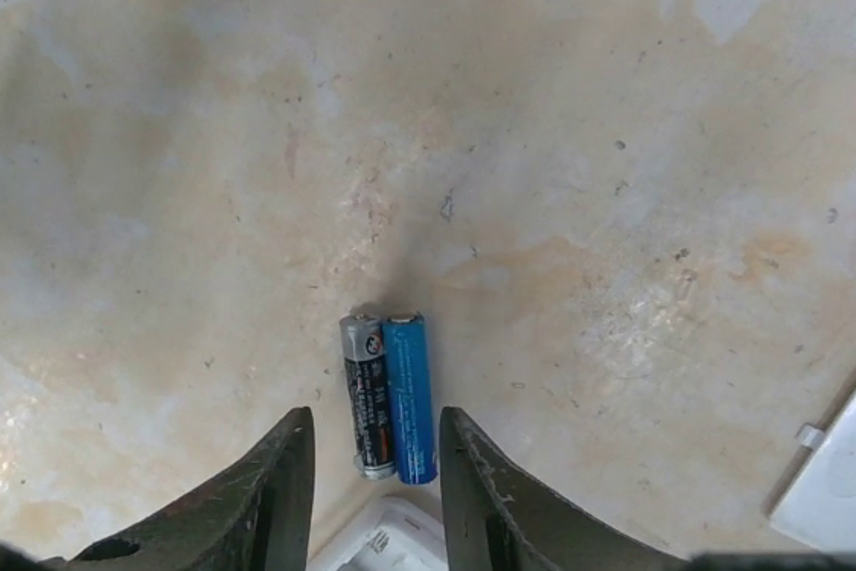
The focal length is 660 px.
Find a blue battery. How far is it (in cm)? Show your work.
Location: (401, 326)
Opposite edges: (402, 316), (418, 483)
Size in pixels = √((418 - 402)² + (483 - 316)²) = 168 px
Actual size ≈ 4.3 cm
Depth = focal length · actual size / size in pixels = 660 · 4.3 / 168 = 16.9 cm
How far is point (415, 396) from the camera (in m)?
0.16
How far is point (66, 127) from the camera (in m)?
0.16
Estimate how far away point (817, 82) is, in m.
0.14
